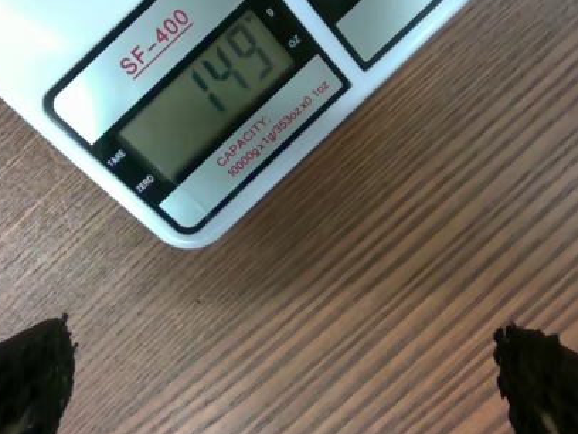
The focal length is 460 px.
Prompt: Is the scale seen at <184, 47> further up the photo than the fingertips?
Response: yes

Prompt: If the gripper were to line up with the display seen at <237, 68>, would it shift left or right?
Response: left

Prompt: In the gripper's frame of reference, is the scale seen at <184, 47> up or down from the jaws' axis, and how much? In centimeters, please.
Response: 5.1 up

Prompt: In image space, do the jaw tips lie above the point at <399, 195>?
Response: no

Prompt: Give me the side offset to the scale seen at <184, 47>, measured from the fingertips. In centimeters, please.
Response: 3.0 left

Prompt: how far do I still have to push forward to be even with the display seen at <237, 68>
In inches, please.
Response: 2.4

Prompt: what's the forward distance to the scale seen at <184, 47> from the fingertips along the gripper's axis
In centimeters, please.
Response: 5.8

